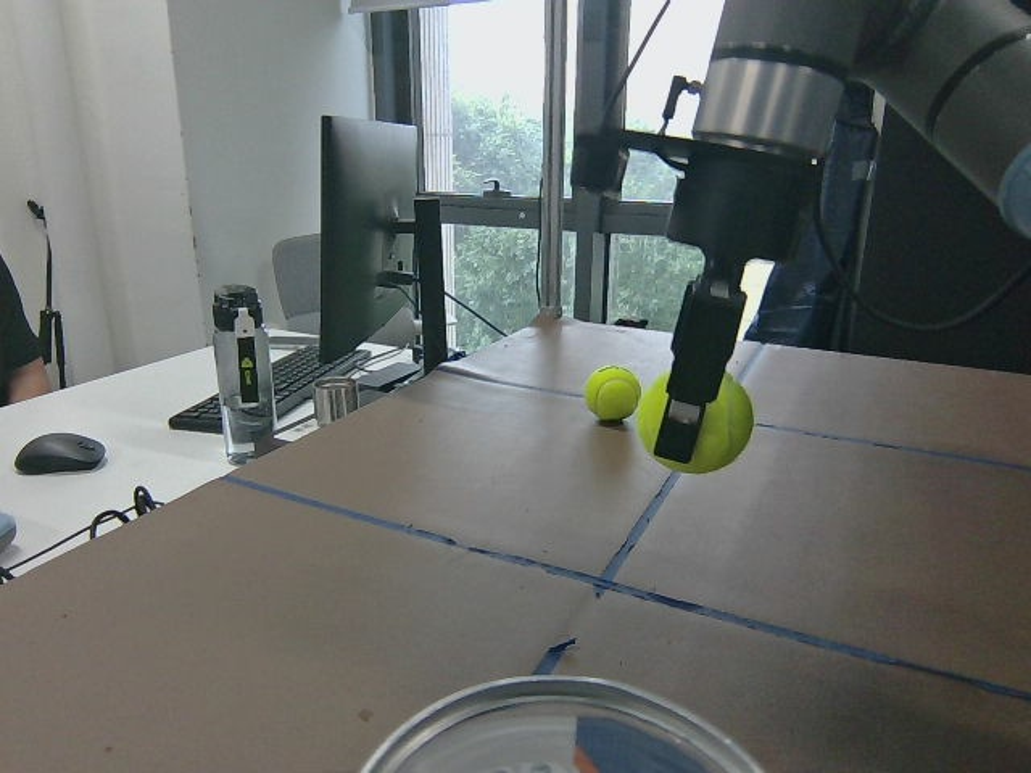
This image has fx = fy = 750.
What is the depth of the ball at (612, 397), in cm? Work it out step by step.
Actual size ≈ 6.5 cm
Edges: (612, 366), (612, 421)
Apparent size = 421 − 366 = 55 px
Distance = focal length × actual size / apparent size = 750 × 6.5 / 55 = 88.6 cm
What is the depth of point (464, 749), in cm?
41.2
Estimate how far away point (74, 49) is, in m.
2.13
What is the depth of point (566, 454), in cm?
81.2
